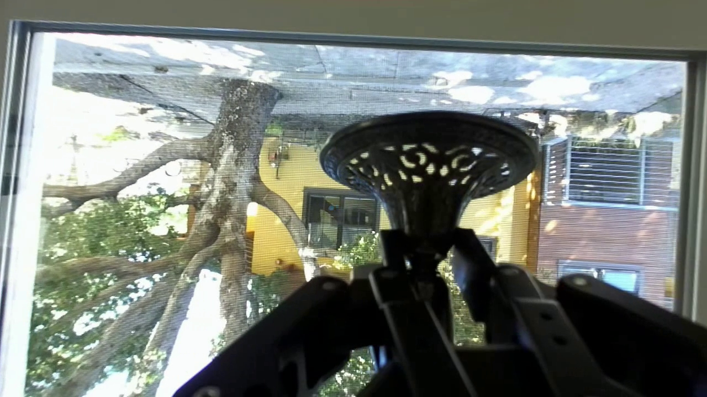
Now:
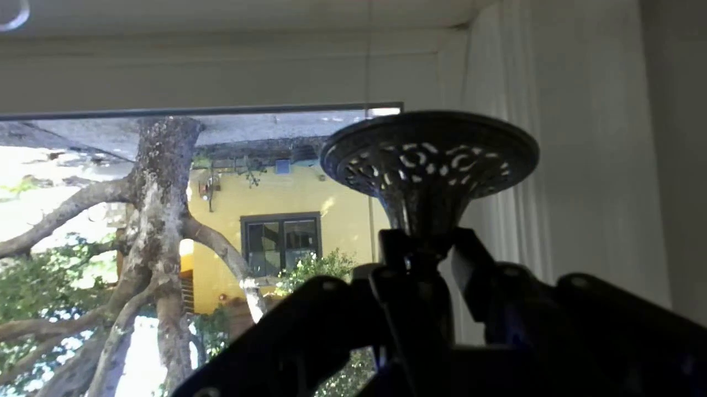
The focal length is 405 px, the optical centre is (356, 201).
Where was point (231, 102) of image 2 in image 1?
[467, 37]
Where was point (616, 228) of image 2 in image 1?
out of view
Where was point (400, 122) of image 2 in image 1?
moved
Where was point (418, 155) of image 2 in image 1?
moved
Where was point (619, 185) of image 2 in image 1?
out of view
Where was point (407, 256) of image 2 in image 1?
on the gripper
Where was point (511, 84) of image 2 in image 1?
out of view
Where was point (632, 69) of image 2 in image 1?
out of view
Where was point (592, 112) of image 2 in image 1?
out of view
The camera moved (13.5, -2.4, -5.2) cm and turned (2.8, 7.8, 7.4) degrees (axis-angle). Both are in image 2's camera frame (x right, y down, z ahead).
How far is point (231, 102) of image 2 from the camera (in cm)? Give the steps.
Same point in image 1: (467, 37)
Lens distortion: small
Without the rotation = (467, 37) rotated by (-2.8, -7.8, -7.4) degrees = (389, 54)
Shift in x = 389 − 231 = 158 px
Pixels from centre = 389 − 356 = 33 px
Depth = (focal length × move right − pixels from centre × move ahead) ÷ shift = (405 × 13.5 − 33 × (-5.2)) ÷ 158 = (5467.5 − (-171.6)) ÷ 158 = 5639.1 ÷ 158 = 35.7 cm
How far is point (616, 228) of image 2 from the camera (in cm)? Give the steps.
Same point in image 1: out of view, so can't triangulate
Depth ≈ 28.8 cm
